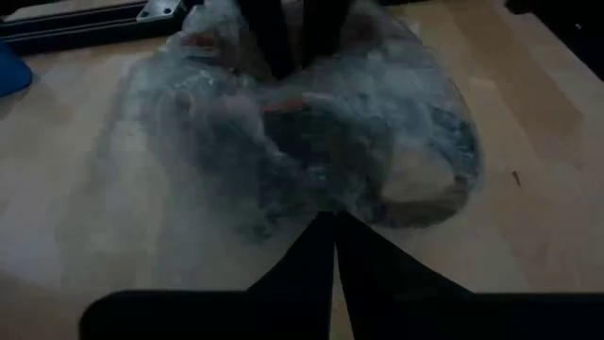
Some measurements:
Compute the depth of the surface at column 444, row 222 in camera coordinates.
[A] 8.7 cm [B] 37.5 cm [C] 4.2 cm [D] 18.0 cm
D

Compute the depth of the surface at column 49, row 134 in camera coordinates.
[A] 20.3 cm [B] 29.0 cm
B

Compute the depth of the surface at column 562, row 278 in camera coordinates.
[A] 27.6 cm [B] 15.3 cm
B

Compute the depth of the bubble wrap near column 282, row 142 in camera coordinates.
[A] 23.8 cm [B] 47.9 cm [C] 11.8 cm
C

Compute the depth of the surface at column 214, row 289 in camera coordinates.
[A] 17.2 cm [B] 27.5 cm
A

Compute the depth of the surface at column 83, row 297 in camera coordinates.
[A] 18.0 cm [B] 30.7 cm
A

